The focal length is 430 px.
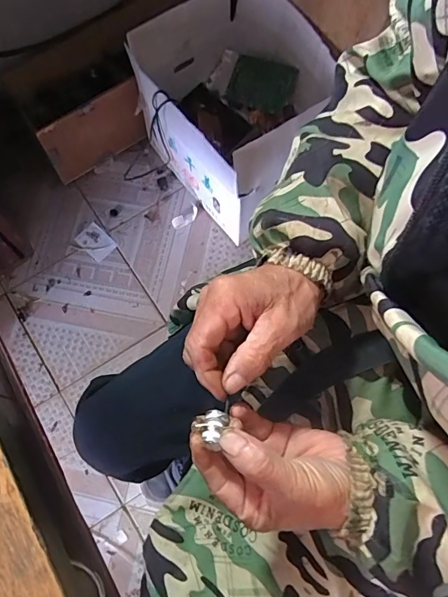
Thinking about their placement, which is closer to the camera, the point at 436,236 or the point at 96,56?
the point at 436,236

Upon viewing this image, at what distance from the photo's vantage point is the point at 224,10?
110.9cm

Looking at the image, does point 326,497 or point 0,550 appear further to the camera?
point 326,497

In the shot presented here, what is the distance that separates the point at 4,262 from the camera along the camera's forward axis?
0.972 m

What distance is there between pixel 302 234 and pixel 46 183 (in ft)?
3.809

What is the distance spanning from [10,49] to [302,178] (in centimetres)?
111.5

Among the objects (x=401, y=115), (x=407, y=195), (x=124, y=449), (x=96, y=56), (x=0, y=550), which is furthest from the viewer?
(x=96, y=56)

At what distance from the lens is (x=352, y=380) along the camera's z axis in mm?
390

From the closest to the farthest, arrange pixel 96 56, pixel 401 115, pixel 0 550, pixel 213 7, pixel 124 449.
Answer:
pixel 0 550 → pixel 401 115 → pixel 124 449 → pixel 213 7 → pixel 96 56

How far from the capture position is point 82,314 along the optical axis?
109.8 centimetres

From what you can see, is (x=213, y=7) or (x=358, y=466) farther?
(x=213, y=7)

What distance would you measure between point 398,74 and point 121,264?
0.894m

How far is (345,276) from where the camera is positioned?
0.355 meters

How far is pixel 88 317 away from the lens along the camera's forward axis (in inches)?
43.06

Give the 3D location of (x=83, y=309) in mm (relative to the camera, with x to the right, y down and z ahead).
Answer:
(-368, 30, 1104)

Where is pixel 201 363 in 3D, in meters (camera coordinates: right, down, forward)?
(-0.017, 0.047, 0.306)

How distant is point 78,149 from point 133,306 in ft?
1.490

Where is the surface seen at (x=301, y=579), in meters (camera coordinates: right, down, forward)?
(0.078, 0.285, 0.427)

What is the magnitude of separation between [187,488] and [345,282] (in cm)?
29.1

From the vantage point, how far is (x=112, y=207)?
4.043 ft

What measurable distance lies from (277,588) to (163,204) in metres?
0.996

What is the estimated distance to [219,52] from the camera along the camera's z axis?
121.1 centimetres

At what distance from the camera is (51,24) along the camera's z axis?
111.1cm
